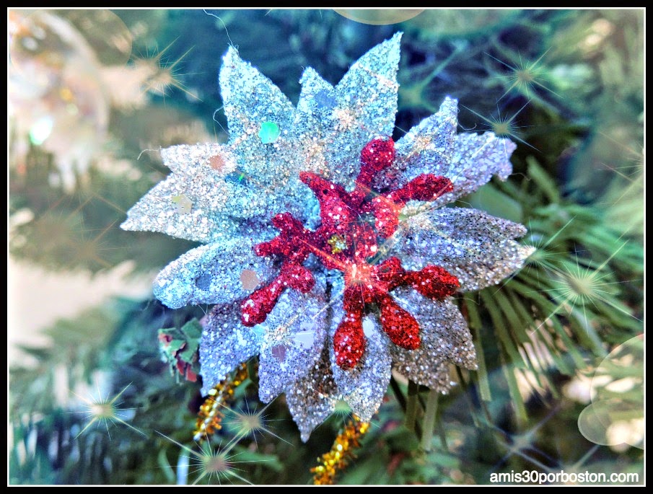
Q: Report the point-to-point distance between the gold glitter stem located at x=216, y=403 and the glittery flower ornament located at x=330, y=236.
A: 6.9 cm
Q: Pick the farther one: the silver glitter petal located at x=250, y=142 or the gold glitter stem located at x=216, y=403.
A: the gold glitter stem
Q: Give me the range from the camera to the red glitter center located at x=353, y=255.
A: 11.6 cm
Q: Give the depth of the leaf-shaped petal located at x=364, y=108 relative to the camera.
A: 11.4 cm
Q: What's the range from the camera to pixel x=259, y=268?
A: 11.4 cm
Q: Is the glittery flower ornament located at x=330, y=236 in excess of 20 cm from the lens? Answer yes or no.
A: no
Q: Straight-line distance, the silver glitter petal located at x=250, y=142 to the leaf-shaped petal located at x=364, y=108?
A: 2.9 cm
